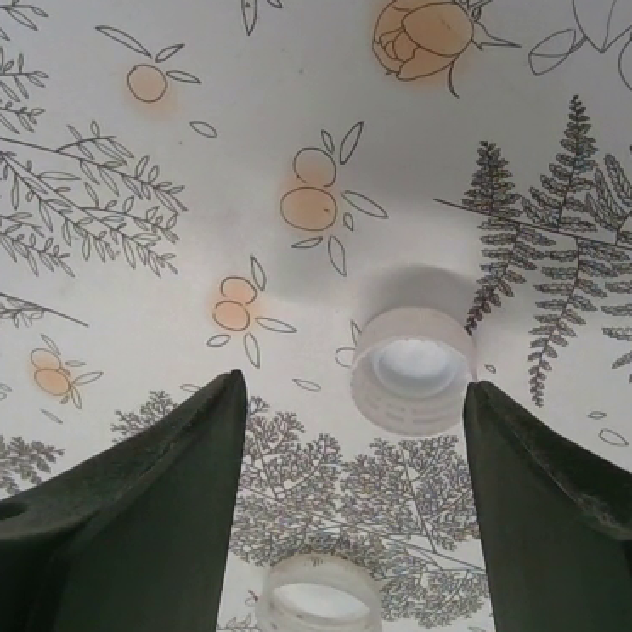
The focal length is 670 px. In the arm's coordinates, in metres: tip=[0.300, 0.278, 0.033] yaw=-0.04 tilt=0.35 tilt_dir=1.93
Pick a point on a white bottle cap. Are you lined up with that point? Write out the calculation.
White bottle cap: pixel (318, 605)
Spot straight below the gripper: (365, 347)
Offset right in the image ≈ -0.016 m
Offset up in the image ≈ -0.114 m
Image right, in the arm's axes = (cos(yaw), sin(yaw)) = (cos(-0.04), sin(-0.04)) = (0.999, -0.040)
Image up, in the arm's axes = (-sin(yaw), cos(yaw)) = (0.040, 0.999)
Move = offset right · image right + offset up · image up = -0.016 · (0.999, -0.040) + (-0.114) · (0.040, 0.999) = (-0.021, -0.113) m
Target = tip + move = (0.300, 0.278) + (-0.021, -0.113) = (0.279, 0.165) m
Distance to move = √((-0.021)² + (-0.113)²) = 0.115 m
Lined up (within 0.02 m)? 0.115 ≥ 0.02, so no
